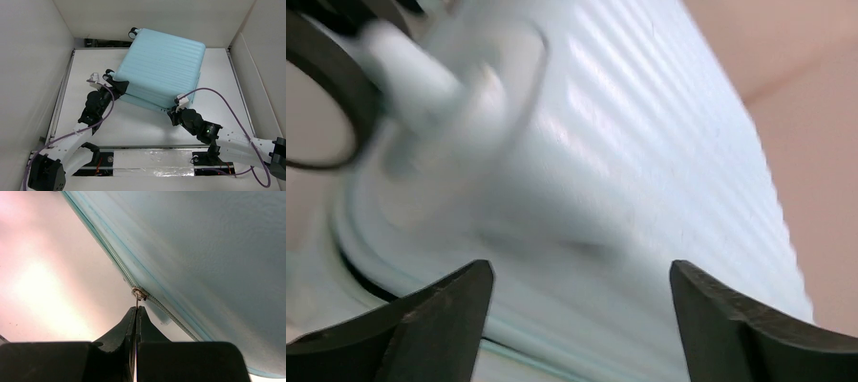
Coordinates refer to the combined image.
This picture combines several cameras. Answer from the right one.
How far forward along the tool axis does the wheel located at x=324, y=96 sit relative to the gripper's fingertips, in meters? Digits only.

0.016

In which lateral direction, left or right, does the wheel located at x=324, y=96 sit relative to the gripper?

left

